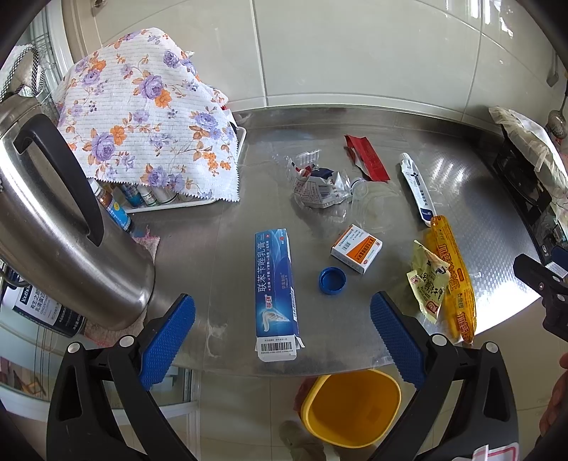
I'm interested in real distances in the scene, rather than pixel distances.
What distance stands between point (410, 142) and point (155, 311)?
0.605 metres

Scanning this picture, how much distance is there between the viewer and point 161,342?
0.072 m

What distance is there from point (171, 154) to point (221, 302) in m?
0.241

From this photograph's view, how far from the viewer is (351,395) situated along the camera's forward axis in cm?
50.8

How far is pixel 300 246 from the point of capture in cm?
28.9

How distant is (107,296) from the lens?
0.188 m

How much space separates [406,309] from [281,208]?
228mm

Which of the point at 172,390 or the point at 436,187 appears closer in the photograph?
the point at 436,187

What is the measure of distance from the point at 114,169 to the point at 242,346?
34.2cm

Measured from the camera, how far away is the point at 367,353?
0.200 metres

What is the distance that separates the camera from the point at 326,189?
274 mm

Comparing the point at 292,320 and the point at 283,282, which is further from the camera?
the point at 283,282

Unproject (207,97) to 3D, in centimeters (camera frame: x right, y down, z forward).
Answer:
(-13.1, -23.6, 31.0)

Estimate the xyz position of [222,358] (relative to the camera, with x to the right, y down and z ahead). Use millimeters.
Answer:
(-68, 142, 210)

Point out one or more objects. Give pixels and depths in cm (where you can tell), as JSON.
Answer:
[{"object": "blue toothpaste box", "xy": [275, 287], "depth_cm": 23.0}, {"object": "floral cloth", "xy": [142, 121], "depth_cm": 27.3}, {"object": "big steel kettle", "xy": [60, 227]}]

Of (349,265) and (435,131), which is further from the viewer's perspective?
(435,131)

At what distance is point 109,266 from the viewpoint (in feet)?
0.622

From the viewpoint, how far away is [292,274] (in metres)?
0.266
